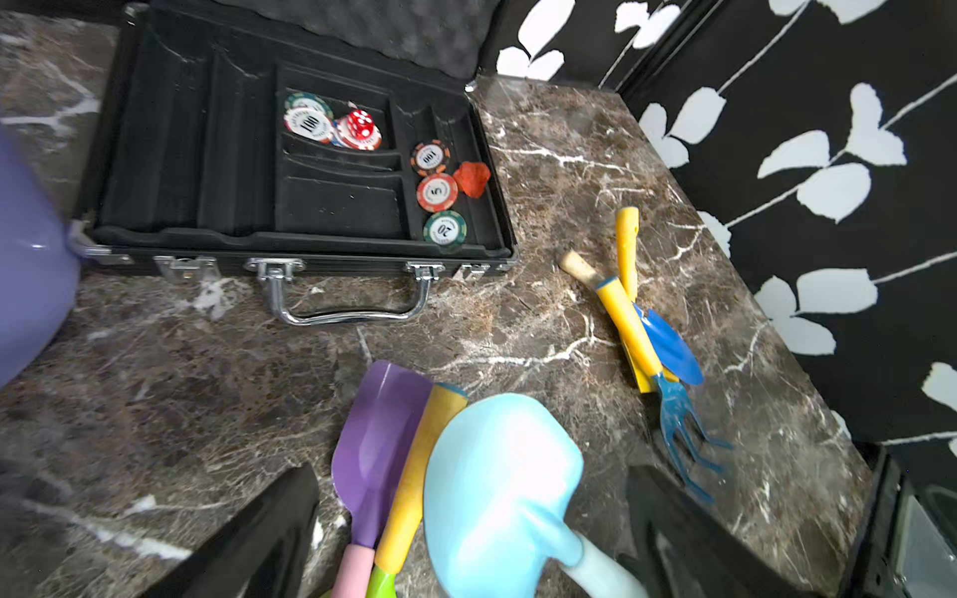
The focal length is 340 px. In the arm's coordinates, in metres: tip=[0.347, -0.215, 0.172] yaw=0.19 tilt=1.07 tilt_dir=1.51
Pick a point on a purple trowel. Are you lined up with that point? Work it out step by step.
Purple trowel: pixel (378, 440)
Where the gripper would land if lowered vertically: (428, 485)
Error right in the image ≈ -0.002 m
Error up in the image ≈ 0.029 m
Image right, in the arm's axes = (cos(yaw), sin(yaw)) = (cos(0.19), sin(0.19)) = (0.982, 0.189)
Image up, in the arm's axes = (-sin(yaw), cos(yaw)) = (-0.189, 0.982)
Move = error right × image right + error up × image up = -0.002 × (0.982, 0.189) + 0.029 × (-0.189, 0.982) = (-0.007, 0.028) m
Target = tip + move = (0.347, -0.215) + (-0.007, 0.028) = (0.340, -0.187) m
Distance to move = √((-0.007)² + 0.028²) = 0.029 m
Lined up (within 0.02 m)? 0.029 ≥ 0.02, so no
